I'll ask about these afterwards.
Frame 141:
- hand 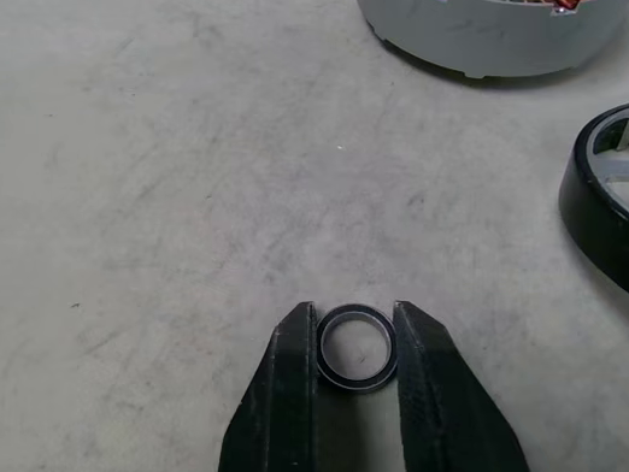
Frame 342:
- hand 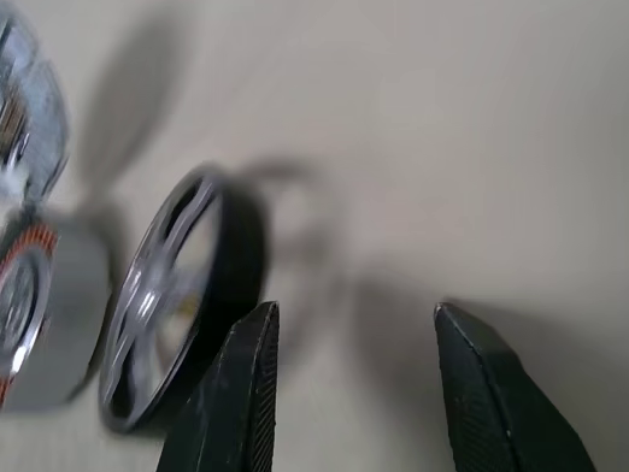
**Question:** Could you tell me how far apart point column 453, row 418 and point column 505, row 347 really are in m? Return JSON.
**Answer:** {"estimate_m": 0.016}

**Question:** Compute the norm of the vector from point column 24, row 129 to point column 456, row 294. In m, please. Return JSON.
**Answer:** {"estimate_m": 0.173}

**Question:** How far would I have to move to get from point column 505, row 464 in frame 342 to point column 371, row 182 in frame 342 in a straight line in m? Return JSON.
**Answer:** {"estimate_m": 0.076}

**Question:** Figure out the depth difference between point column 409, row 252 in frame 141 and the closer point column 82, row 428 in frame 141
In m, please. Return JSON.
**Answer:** {"estimate_m": 0.024}

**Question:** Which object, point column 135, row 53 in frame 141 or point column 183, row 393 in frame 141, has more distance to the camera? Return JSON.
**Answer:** {"estimate": "point column 135, row 53 in frame 141"}

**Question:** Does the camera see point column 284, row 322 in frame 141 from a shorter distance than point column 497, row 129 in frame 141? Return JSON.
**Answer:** {"estimate": true}

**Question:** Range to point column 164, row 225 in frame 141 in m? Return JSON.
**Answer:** {"estimate_m": 0.118}

